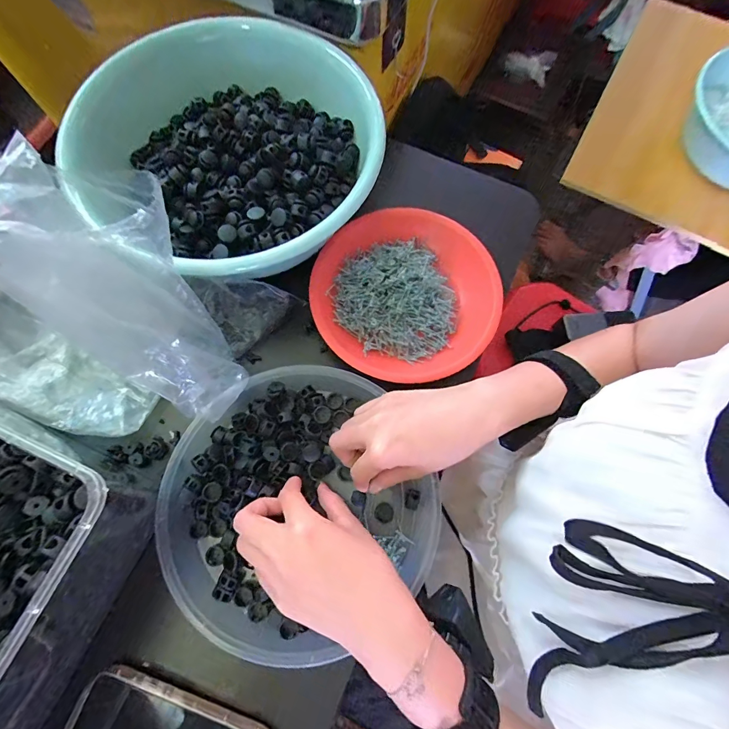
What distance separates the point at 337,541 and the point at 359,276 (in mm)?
255

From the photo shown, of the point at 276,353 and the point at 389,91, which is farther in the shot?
the point at 389,91

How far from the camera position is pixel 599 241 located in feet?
4.279

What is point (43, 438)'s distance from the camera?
12.93 inches

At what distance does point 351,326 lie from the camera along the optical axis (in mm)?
387

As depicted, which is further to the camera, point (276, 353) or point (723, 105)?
point (723, 105)

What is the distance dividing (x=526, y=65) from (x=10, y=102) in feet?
5.823

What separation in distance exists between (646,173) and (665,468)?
1.320 metres

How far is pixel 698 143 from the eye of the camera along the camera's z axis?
79.4cm

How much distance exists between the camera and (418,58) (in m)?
0.560

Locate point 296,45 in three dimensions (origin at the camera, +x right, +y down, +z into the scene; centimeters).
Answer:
(-7.4, -34.6, 40.3)

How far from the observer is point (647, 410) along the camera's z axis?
0.222 meters

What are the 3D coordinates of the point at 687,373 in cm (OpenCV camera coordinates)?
(19.0, 0.5, 21.9)

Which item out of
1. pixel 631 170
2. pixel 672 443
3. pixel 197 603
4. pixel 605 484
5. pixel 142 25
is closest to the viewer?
pixel 672 443

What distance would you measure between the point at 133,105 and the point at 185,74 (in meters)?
0.081

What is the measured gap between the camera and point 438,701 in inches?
9.27

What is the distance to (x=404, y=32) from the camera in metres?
0.482

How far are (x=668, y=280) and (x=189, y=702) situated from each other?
1306 mm

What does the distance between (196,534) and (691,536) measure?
0.351m

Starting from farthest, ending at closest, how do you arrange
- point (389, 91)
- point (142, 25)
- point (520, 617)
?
1. point (142, 25)
2. point (389, 91)
3. point (520, 617)

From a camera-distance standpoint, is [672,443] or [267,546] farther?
[267,546]

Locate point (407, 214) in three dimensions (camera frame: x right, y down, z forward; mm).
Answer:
(48, -167, 415)

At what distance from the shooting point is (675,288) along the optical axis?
1.061 meters
